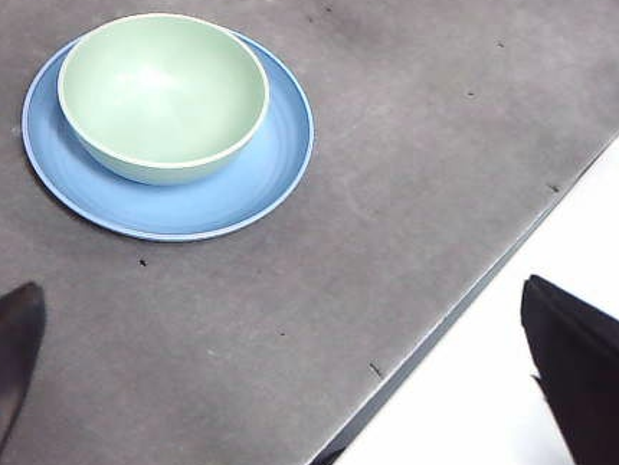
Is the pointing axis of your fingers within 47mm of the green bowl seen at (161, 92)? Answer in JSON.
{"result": false}
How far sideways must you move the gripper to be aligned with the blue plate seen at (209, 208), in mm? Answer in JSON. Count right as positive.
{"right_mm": -53}
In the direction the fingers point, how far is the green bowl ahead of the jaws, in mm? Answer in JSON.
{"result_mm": 370}
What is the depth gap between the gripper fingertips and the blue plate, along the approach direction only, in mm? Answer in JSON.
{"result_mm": 294}
